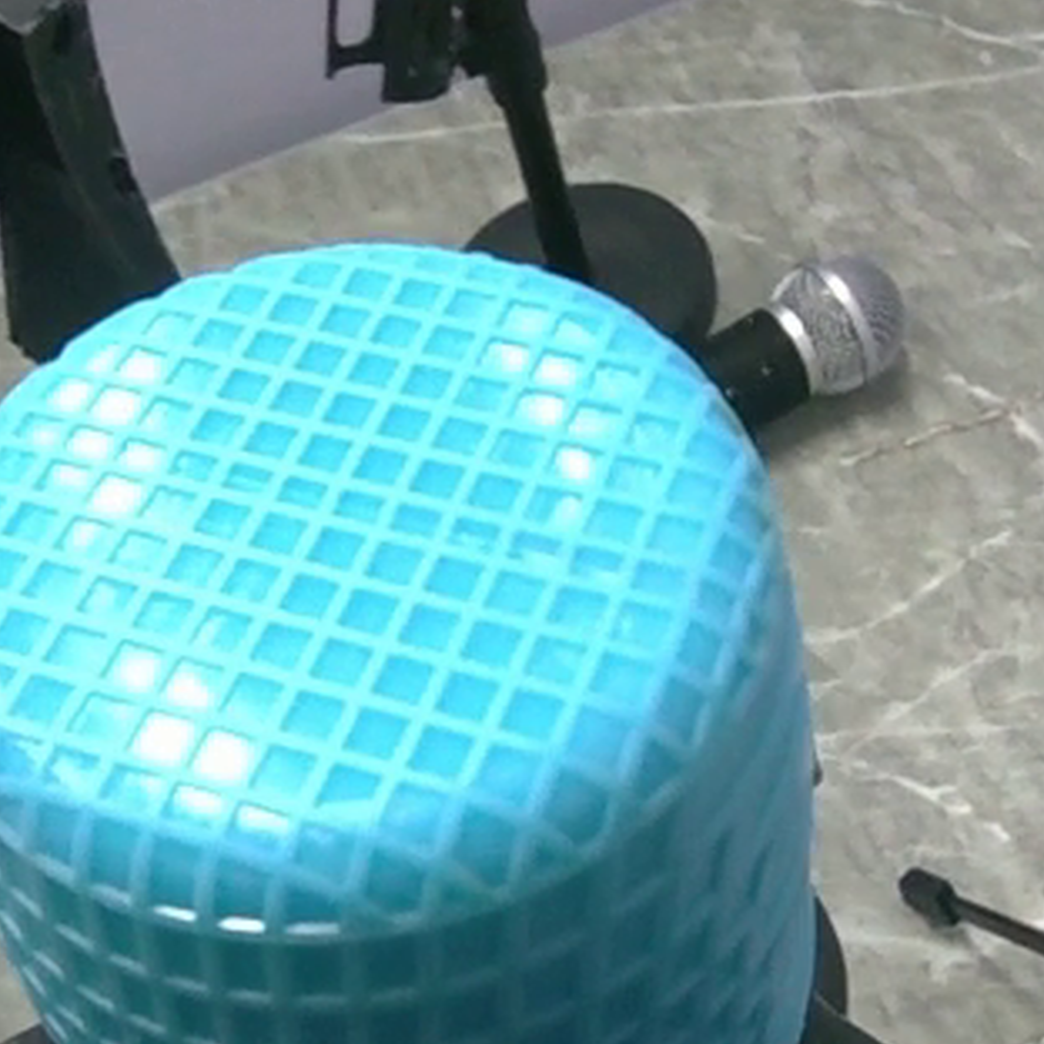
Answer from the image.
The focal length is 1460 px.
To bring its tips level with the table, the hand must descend 12.6 inches.
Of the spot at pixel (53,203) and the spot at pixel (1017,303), the spot at pixel (1017,303) is lower.
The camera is 18.0 inches above the table.
